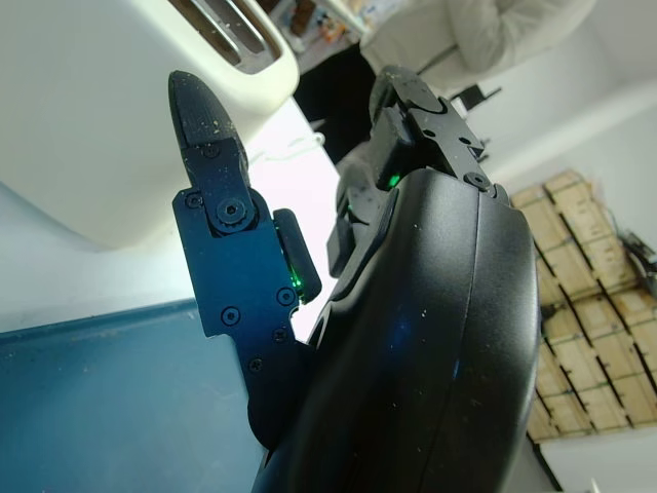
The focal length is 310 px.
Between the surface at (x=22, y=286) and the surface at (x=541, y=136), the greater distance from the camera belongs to the surface at (x=541, y=136).
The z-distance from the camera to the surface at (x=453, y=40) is 75.9 cm.
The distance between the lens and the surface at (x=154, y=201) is 18.3 cm.
